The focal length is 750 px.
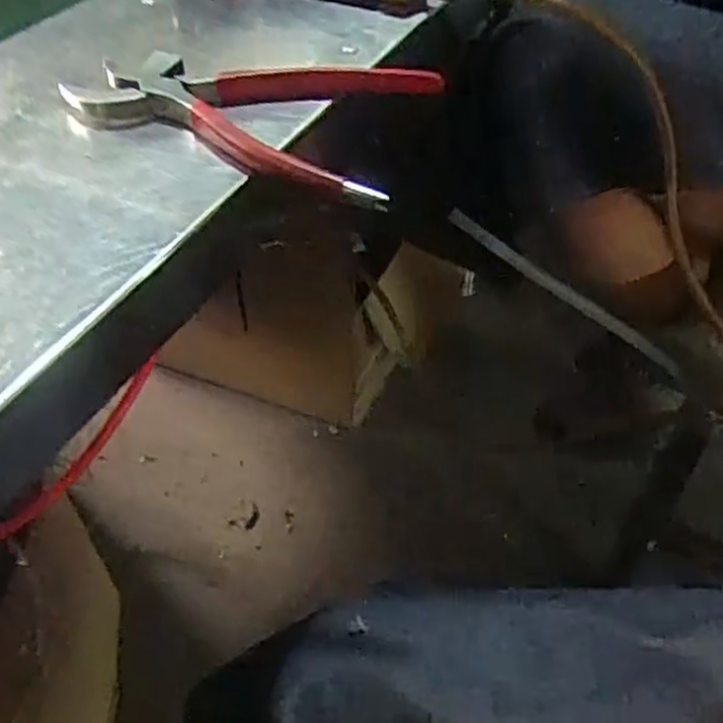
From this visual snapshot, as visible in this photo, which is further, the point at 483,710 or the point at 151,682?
the point at 151,682

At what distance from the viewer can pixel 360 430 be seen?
118.5 centimetres

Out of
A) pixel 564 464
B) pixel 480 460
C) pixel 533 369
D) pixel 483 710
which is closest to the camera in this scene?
pixel 483 710

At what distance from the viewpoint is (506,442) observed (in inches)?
43.72

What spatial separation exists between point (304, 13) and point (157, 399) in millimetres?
822

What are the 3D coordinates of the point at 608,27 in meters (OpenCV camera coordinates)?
(0.155, -0.209, 0.470)

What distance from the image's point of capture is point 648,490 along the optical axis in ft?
2.810

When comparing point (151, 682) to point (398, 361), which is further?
point (398, 361)

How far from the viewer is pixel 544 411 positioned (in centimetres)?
84.4

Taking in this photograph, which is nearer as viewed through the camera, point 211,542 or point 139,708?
point 139,708

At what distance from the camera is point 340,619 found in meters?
0.452

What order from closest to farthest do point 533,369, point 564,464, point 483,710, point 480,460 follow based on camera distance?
point 483,710, point 564,464, point 533,369, point 480,460

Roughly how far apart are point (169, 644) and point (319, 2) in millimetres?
789

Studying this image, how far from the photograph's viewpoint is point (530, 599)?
433 mm

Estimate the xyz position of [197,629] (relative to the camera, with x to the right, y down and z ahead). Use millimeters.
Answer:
(-215, 350, 981)

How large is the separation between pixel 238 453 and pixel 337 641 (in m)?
0.728

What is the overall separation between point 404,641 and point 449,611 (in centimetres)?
3.2

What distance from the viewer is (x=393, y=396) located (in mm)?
1133

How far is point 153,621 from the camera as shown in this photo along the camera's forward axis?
0.968m

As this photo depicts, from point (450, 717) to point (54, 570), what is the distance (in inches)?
21.99

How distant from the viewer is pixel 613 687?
1.239 ft

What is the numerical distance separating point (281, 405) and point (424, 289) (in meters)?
0.427

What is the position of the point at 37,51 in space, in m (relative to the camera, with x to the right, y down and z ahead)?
(-0.191, -0.182, 0.442)
